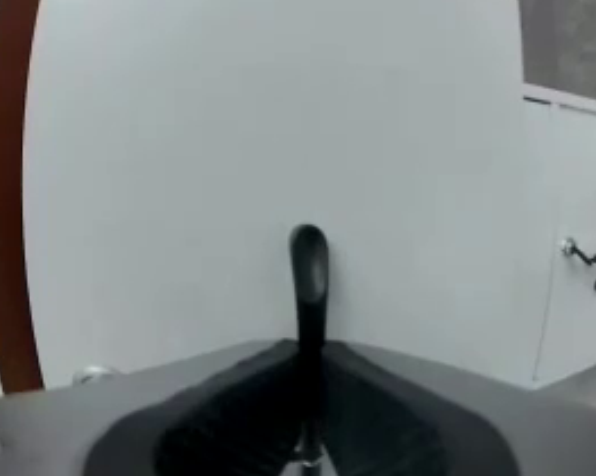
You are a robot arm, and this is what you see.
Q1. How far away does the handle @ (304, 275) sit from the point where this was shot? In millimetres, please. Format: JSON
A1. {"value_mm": 112}

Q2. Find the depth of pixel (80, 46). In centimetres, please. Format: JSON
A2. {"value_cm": 8.6}

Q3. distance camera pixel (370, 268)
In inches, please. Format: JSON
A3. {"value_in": 4.5}

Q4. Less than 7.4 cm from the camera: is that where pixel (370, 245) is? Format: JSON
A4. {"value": false}

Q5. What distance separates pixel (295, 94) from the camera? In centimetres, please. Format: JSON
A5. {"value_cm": 10.1}

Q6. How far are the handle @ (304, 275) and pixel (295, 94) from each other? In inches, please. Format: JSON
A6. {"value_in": 2.3}

